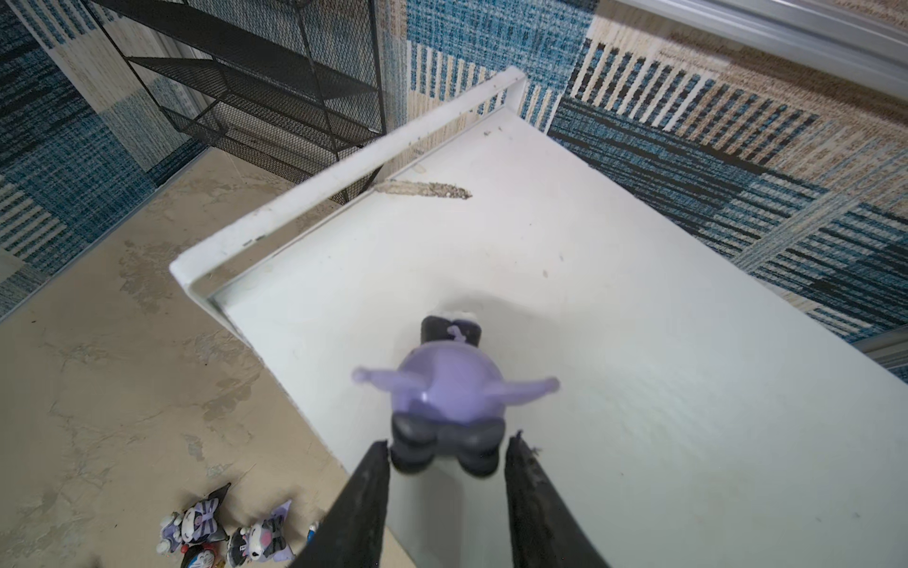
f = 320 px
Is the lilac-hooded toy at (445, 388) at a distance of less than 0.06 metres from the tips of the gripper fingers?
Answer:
yes
